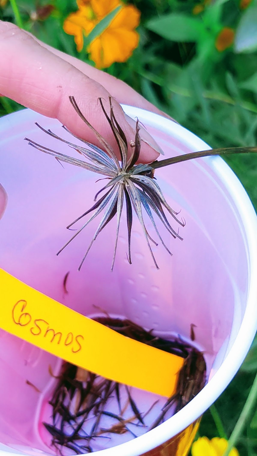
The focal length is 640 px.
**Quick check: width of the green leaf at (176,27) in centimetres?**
approximately 2.0 centimeters

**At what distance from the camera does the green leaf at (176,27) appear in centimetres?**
approximately 46.1 centimeters

